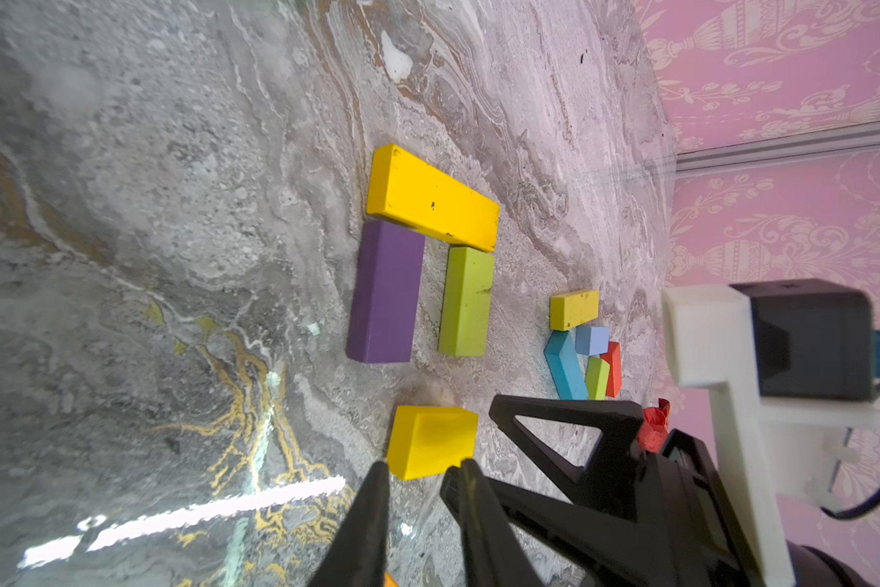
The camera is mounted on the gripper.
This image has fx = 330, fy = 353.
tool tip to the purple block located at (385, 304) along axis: 6.9 centimetres
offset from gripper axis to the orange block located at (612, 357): 23.2 centimetres right, 16.6 centimetres down
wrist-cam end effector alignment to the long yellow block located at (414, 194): 0.5 centimetres left, 5.4 centimetres up
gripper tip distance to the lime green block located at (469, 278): 11.6 centimetres
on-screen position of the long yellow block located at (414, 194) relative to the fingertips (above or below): above
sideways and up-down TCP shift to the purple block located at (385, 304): 1.8 centimetres left, 1.4 centimetres up
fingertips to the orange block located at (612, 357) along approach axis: 26.3 centimetres
